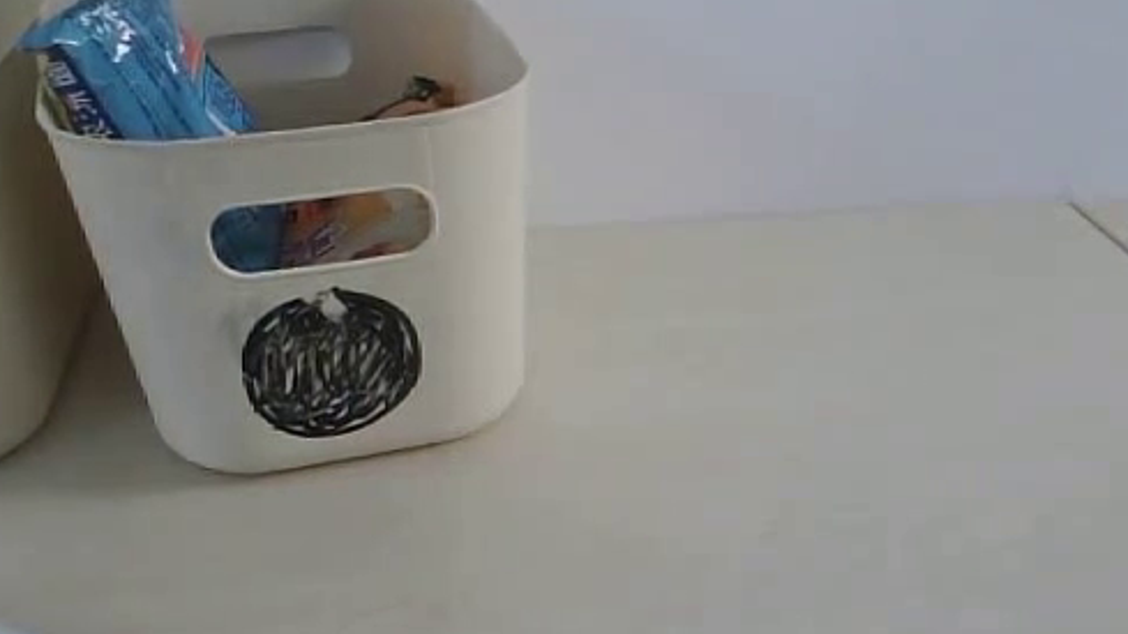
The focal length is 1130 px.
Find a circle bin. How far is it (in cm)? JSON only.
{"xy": [437, 310], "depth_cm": 43.9}
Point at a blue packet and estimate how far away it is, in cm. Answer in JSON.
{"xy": [128, 74], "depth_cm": 41.8}
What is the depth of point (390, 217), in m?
0.504
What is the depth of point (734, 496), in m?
0.451
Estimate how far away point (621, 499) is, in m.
0.453
